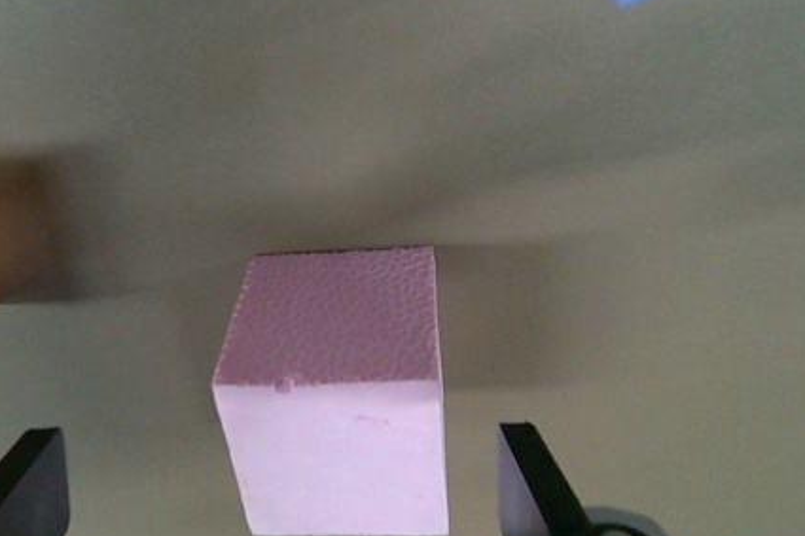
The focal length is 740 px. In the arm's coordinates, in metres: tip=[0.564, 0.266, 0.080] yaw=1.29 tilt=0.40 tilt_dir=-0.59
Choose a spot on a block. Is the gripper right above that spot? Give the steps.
Block: at (330, 364)
Spot straight below the gripper: (302, 351)
Error right in the image: about 0.008 m
Error up in the image: about -0.003 m
Image right, in the arm's axes = (cos(yaw), sin(yaw)) = (cos(1.29), sin(1.29)) = (0.277, 0.961)
Image up, in the arm's axes = (-sin(yaw), cos(yaw)) = (-0.961, 0.277)
Move = error right * image right + error up * image up = 0.008 * (0.277, 0.961) + (-0.003) * (-0.961, 0.277) = (0.005, 0.007) m
New position = tip + move = (0.564, 0.266) + (0.005, 0.007) = (0.569, 0.273) m
Distance to move = sqrt(0.005^2 + 0.007^2) = 0.009 m
Lined up (within 0.02 m)? 0.009 < 0.02, so yes
